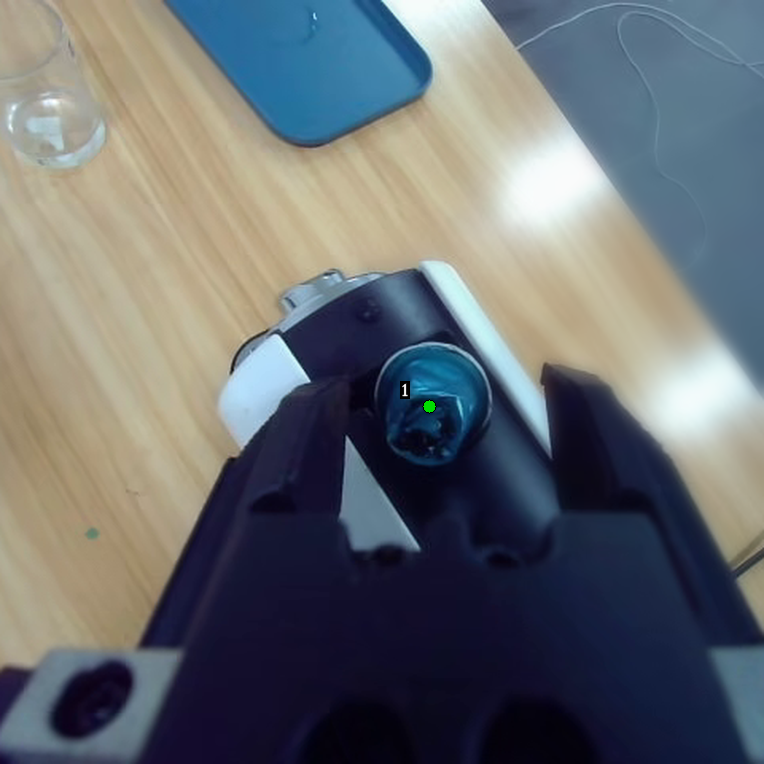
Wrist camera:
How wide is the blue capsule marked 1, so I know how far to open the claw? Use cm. 3.3 centimeters
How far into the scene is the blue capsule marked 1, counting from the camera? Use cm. 12.8 centimeters
